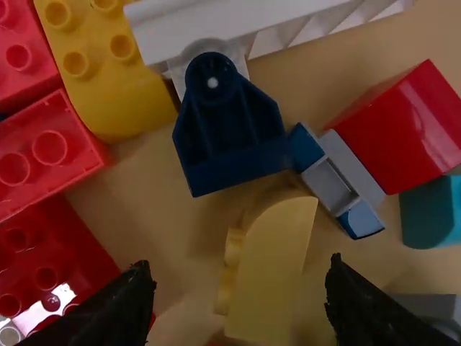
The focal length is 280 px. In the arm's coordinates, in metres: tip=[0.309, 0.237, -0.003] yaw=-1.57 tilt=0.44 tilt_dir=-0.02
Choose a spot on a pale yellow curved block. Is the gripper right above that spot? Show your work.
Pale yellow curved block: pixel (271, 270)
Going straight down, the gripper lands at: (238, 277)
Error right in the picture ≈ 0.010 m
Error up in the picture ≈ 0.006 m
Picture right, in the arm's axes = (cos(yaw), sin(yaw)) = (cos(-1.57), sin(-1.57)) = (0.001, -1.000)
Picture up, in the arm's axes = (-sin(yaw), cos(yaw)) = (1.000, 0.001)
Move = error right × picture right + error up × picture up = 0.010 × (0.001, -1.000) + 0.006 × (1.000, 0.001) = (0.006, -0.010) m
Target = tip + move = (0.309, 0.237) + (0.006, -0.010) = (0.315, 0.227) m
Length of the move = √(0.006² + (-0.010)²) = 0.012 m
Lined up (within 0.02 m)? 0.012 < 0.02, so yes
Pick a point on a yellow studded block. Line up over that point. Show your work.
Yellow studded block: pixel (107, 80)
Going straight down, the gripper lands at: (238, 277)
Error right in the picture ≈ -0.042 m
Error up in the picture ≈ 0.066 m
Picture right, in the arm's axes = (cos(yaw), sin(yaw)) = (cos(-1.57), sin(-1.57)) = (0.001, -1.000)
Picture up, in the arm's axes = (-sin(yaw), cos(yaw)) = (1.000, 0.001)
Move = error right × picture right + error up × picture up = -0.042 × (0.001, -1.000) + 0.066 × (1.000, 0.001) = (0.066, 0.042) m
Target = tip + move = (0.309, 0.237) + (0.066, 0.042) = (0.375, 0.279) m
Length of the move = √(0.066² + 0.042²) = 0.078 m
Lined up to begin with (within 0.02 m)? 0.078 ≥ 0.02, so no
